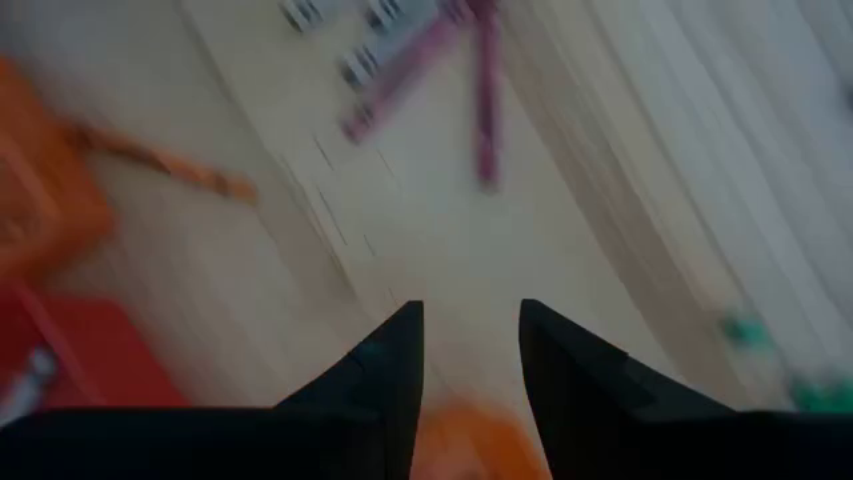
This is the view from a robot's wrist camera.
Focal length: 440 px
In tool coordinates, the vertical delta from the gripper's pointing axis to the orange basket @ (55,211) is 1.7 centimeters up.
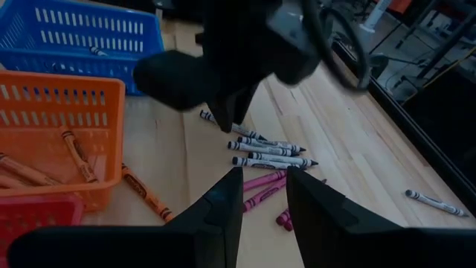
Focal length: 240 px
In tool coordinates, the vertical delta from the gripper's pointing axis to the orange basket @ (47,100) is 0.9 centimeters up.
